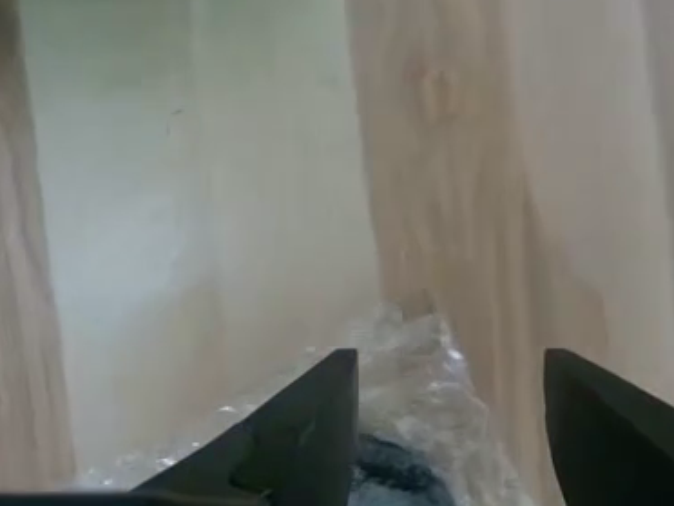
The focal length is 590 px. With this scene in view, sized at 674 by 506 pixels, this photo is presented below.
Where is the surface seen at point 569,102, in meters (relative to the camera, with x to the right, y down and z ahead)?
(0.070, -0.045, 0.170)

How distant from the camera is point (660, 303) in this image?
168mm

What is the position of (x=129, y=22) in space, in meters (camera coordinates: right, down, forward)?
(-0.056, -0.063, 0.169)

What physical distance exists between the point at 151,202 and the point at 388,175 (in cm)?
6.6

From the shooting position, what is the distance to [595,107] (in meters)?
0.170

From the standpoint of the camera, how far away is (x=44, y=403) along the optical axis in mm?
166

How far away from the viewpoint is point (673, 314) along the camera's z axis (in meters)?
0.168

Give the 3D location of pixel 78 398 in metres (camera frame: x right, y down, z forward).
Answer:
(-0.069, 0.039, 0.166)

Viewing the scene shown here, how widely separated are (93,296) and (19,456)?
4.7 centimetres

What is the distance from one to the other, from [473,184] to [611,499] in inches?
4.29

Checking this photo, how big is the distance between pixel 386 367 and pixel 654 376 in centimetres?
8.2

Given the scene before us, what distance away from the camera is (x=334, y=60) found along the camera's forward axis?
17.0cm

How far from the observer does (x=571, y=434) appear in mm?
87

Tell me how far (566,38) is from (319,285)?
104 millimetres

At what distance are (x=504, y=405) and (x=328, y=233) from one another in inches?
2.82

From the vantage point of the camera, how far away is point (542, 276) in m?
0.168

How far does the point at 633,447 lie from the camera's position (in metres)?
0.068

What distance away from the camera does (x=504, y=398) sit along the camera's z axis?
0.167 meters
